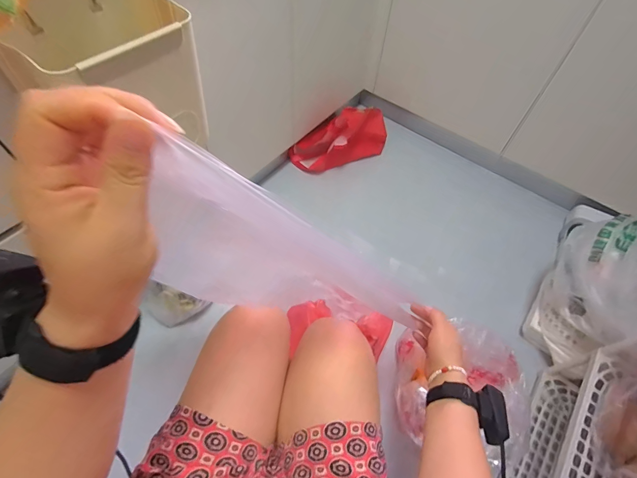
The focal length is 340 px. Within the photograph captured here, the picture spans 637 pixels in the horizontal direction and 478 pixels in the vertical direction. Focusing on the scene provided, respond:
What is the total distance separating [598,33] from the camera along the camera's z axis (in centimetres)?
101.9

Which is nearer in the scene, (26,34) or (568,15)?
(26,34)

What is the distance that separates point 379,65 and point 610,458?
1.371 metres

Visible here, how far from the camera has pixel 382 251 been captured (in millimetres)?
1430

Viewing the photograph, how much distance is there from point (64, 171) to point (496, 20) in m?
1.409

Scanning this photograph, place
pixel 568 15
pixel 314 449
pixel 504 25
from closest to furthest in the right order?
pixel 314 449
pixel 568 15
pixel 504 25

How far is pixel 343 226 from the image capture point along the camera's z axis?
4.719ft

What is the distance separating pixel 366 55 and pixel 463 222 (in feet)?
2.538

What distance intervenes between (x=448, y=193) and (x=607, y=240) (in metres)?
0.587

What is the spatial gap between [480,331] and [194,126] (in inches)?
30.41

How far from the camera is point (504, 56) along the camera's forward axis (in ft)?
3.876

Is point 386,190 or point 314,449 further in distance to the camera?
point 386,190

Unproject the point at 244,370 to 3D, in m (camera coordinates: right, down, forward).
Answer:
(-0.103, 0.183, 0.467)

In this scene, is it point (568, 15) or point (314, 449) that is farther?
point (568, 15)

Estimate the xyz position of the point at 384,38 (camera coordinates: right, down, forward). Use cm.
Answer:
(25.3, -76.9, 129.0)

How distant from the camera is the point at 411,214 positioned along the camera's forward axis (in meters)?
1.391

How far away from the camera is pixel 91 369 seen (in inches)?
8.07

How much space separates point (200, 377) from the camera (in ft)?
1.554

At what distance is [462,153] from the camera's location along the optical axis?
1410 millimetres

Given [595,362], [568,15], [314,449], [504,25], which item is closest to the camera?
[314,449]

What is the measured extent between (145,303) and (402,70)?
1257 millimetres

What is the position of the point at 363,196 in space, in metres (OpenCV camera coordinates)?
(0.191, -0.181, 1.410)

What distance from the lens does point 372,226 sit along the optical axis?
4.663 ft
